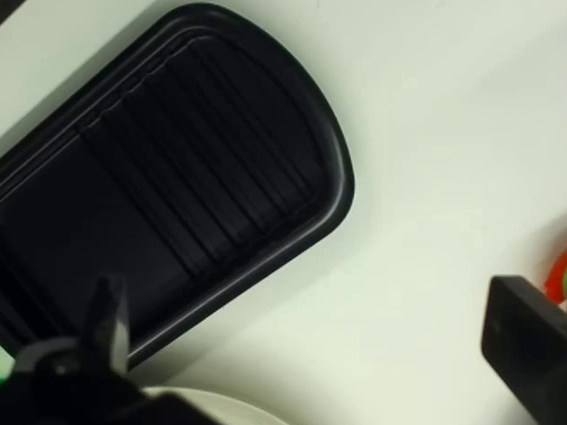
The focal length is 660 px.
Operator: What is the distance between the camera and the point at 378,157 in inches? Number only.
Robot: 15.8
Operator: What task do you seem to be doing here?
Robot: It isn't clear, as nothing is visibly held, but it may be moving or arranging objects on a table.
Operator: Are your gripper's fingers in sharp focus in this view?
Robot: No, the dark gripper parts near the edges look blurry.
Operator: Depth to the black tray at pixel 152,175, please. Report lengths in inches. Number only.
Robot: 15.9
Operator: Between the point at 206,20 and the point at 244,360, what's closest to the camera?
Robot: point at 206,20
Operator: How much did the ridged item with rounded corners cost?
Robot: Can't tell from the photo.
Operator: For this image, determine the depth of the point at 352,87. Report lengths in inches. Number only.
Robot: 15.4
